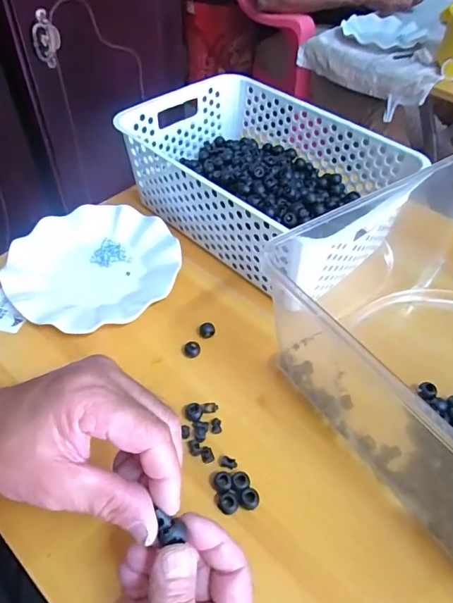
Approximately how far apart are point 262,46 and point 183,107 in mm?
912

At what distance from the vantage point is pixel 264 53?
4.344 ft

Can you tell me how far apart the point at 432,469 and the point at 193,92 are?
0.502m

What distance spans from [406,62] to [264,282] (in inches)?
28.74

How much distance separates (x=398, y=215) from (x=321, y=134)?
0.452ft

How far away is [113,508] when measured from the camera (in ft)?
0.738

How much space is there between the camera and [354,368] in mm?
429

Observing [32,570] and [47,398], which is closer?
[47,398]

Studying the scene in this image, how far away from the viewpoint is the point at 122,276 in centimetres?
49.4

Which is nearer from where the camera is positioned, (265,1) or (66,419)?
(66,419)

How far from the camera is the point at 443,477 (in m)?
0.343

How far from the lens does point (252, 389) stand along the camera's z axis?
408 mm

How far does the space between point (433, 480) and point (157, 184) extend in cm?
40.1

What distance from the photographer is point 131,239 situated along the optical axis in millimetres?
522

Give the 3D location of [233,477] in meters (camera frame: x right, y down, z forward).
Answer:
(0.006, 0.138, 0.347)

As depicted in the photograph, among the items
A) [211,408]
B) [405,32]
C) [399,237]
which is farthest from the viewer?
[405,32]

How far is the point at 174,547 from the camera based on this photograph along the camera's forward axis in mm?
233

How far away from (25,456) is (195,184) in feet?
1.015

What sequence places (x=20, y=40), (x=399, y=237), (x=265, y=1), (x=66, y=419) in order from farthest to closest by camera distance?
(x=265, y=1) → (x=20, y=40) → (x=399, y=237) → (x=66, y=419)

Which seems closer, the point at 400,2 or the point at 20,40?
the point at 20,40

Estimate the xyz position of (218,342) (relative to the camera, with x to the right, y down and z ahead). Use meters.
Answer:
(-0.008, 0.040, 0.441)

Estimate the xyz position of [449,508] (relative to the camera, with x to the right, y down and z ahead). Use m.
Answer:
(0.163, 0.152, 0.324)

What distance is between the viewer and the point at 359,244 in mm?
448
